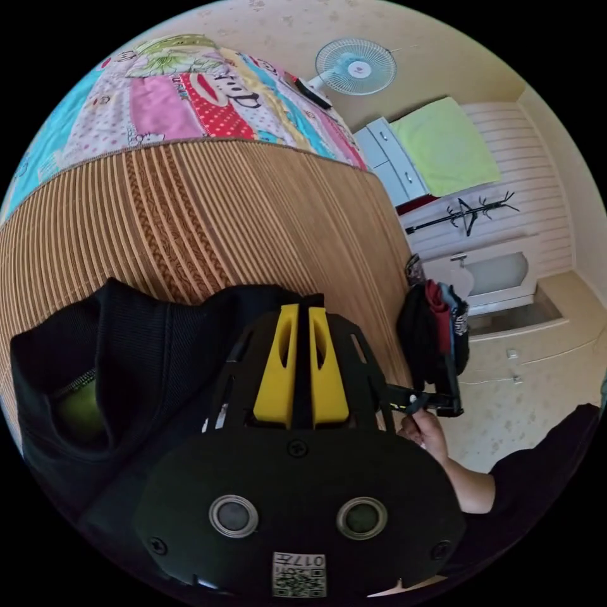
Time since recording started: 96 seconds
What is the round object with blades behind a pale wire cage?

An electric fan

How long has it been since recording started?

96 seconds

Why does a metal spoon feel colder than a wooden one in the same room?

Metal conducts heat away from your hand faster than wood does.

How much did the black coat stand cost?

The photo can't tell me that.

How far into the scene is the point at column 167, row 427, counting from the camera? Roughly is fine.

11 centimeters

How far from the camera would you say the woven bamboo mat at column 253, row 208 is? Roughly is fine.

23 centimeters

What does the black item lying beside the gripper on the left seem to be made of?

It seems to be made of soft knitted fabric.

